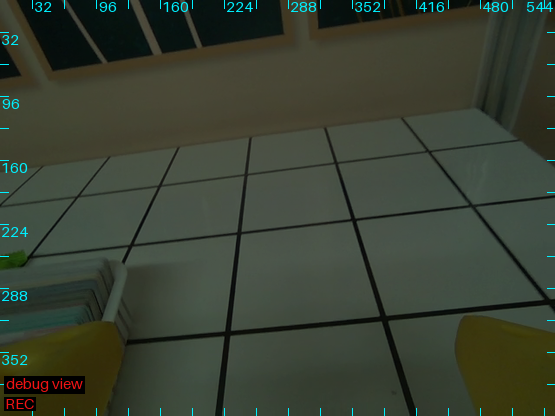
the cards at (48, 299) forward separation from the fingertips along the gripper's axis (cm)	7.9
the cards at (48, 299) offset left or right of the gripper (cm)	13.0 to the left
